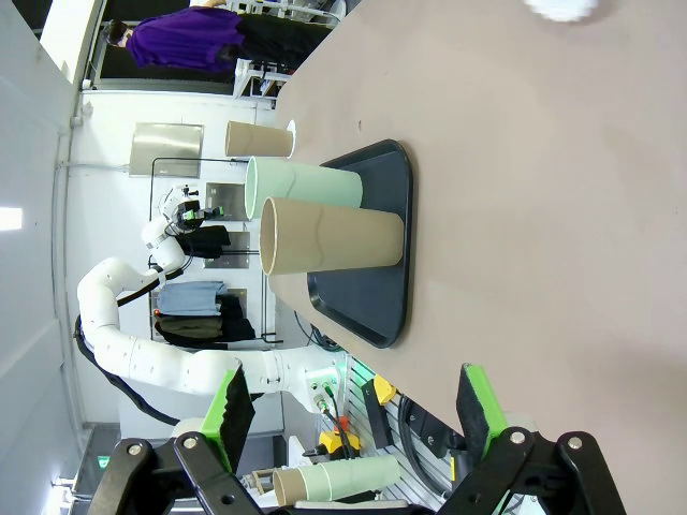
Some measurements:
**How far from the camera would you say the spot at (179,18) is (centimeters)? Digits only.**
175.8

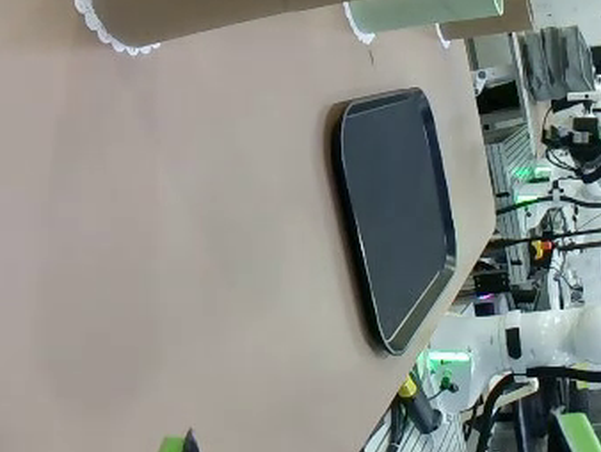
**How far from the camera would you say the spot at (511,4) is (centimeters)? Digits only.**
97.6

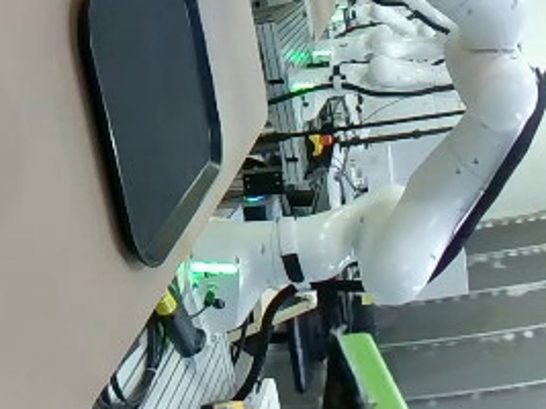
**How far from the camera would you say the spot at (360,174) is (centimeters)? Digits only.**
308.3

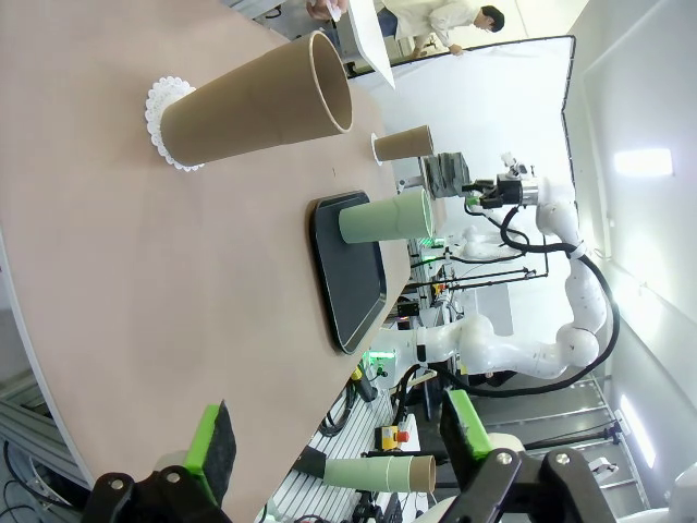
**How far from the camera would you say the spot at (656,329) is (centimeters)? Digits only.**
263.9

